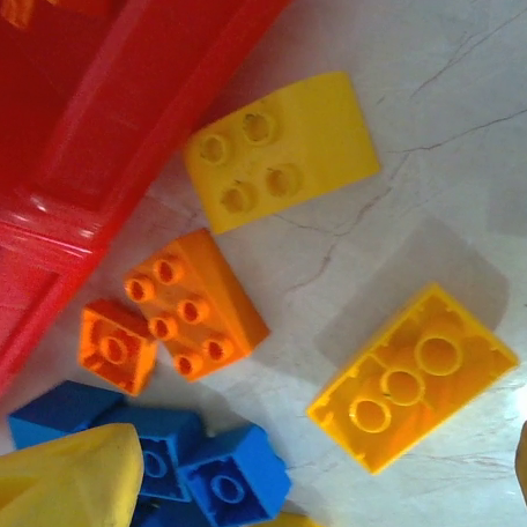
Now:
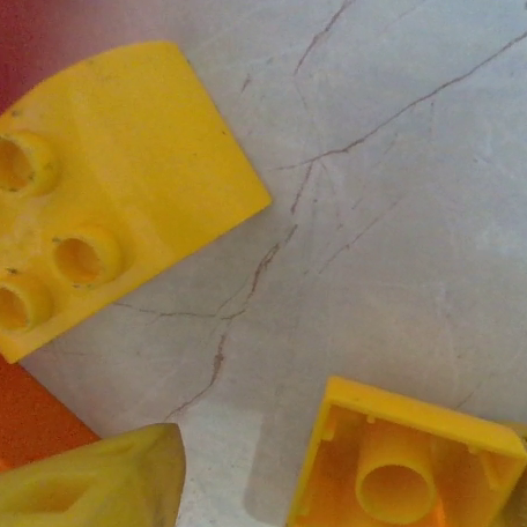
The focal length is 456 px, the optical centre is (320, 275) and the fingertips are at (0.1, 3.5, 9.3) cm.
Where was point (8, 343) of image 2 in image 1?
[222, 221]
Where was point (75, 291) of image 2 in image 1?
[270, 198]
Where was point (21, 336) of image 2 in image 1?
[232, 218]
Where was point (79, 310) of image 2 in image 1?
[267, 209]
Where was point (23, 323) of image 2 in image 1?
[239, 209]
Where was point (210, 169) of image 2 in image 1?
[351, 146]
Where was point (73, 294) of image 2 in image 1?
[267, 199]
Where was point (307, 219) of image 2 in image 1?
[399, 184]
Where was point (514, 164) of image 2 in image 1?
out of view
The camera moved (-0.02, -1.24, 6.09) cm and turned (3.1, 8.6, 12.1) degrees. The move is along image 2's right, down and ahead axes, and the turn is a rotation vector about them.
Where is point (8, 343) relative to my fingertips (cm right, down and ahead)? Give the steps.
In image 1: (222, 221)
Lens distortion: small
Without the rotation = (222, 221) rotated by (-3.1, -8.6, -12.1) degrees = (141, 274)
Shift in x = 141 - 8 = 133 px
Pixels from centre = 141 - 320 = -179 px
Depth = (focal length · move right - pixels from centre · move ahead) / shift = (456 · (-0.02) - (-179) · 6.09) / 133 = (-9.12 - (-1090.11)) / 133 = 1080.99 / 133 = 8.1 cm
Right of the camera = (x - centre x) · depth / focal length = (8 - 320) · 8.1 / 456 = -5.5 cm
Down from the camera = (y - centre y) · depth / focal length = (343 - 275) · 8.1 / 456 = 1.2 cm
From the fingertips = (right, down, depth) - fingertips = (-5.5, 1.2, 8.1) - (0.1, 3.5, 9.3) = (-5.6, -2.3, -1.2) cm
Between the fingers? no
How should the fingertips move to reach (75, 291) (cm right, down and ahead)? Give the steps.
In image 1: (270, 198)
Lens distortion: small
Without the rotation = (270, 198) rotated by (-3.1, -8.6, -12.1) degrees = (187, 241)
Shift in x = 187 - 75 = 112 px
Pixels from centre = 187 - 320 = -133 px
Depth = (focal length · move right - pixels from centre · move ahead) / shift = (456 · (-0.02) - (-133) · 6.09) / 112 = (-9.12 - (-809.97)) / 112 = 800.85 / 112 = 7.2 cm
Right of the camera = (x - centre x) · depth / focal length = (75 - 320) · 7.2 / 456 = -3.9 cm
Down from the camera = (y - centre y) · depth / focal length = (291 - 275) · 7.2 / 456 = 0.3 cm
From the fingertips = (right, down, depth) - fingertips = (-3.9, 0.3, 7.2) - (0.1, 3.5, 9.3) = (-4.0, -3.2, -2.1) cm
Between the fingers? no
